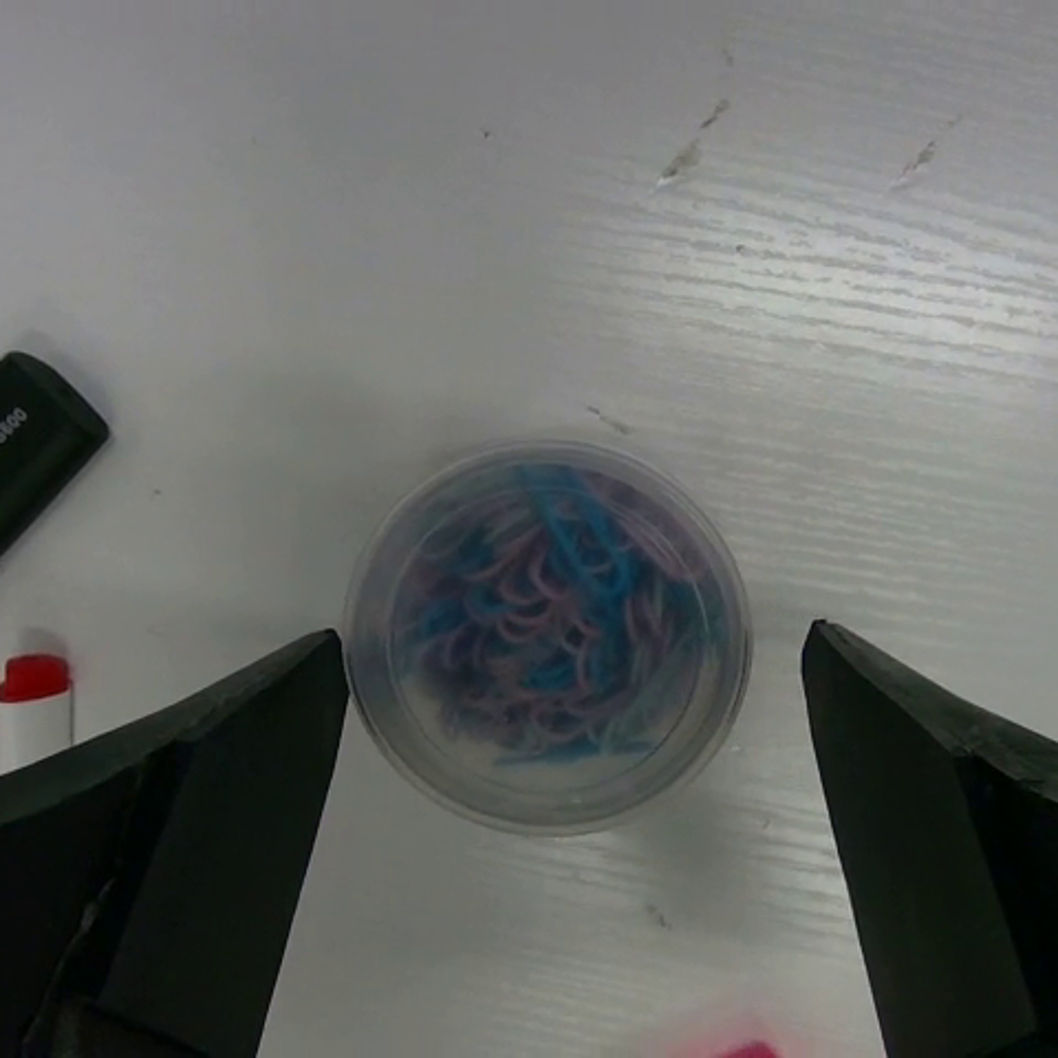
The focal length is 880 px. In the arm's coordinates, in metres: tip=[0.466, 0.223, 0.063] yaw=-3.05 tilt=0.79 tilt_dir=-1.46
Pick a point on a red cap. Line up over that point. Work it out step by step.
Red cap: pixel (34, 677)
Going straight down, the gripper lands at: (573, 648)
Error right in the picture ≈ -0.111 m
Error up in the picture ≈ -0.010 m
Picture right, in the arm's axes = (cos(yaw), sin(yaw)) = (cos(-3.05), sin(-3.05)) = (-0.996, -0.091)
Picture up, in the arm's axes = (-sin(yaw), cos(yaw)) = (0.091, -0.996)
Move = error right × picture right + error up × picture up = -0.111 × (-0.996, -0.091) + (-0.010) × (0.091, -0.996) = (0.110, 0.020) m
Target = tip + move = (0.466, 0.223) + (0.110, 0.020) = (0.576, 0.243) m
Distance to move = √(0.110² + 0.020²) = 0.112 m
Lined up before moving (within 0.02 m)? 0.112 ≥ 0.02, so no
